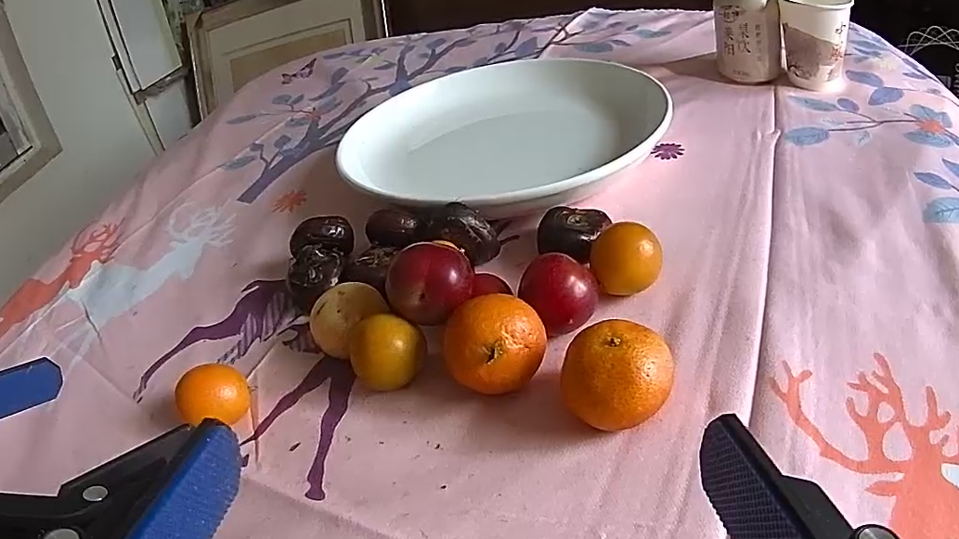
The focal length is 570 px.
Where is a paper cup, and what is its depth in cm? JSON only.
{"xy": [817, 16], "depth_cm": 38.3}
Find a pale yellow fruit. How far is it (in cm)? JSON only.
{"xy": [342, 304], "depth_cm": 28.7}
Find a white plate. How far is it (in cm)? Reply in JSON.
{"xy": [512, 137], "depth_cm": 45.0}
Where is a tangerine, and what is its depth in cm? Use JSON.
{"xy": [497, 334], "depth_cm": 23.8}
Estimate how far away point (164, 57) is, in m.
1.450
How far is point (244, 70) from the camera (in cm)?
145.1
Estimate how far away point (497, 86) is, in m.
0.515
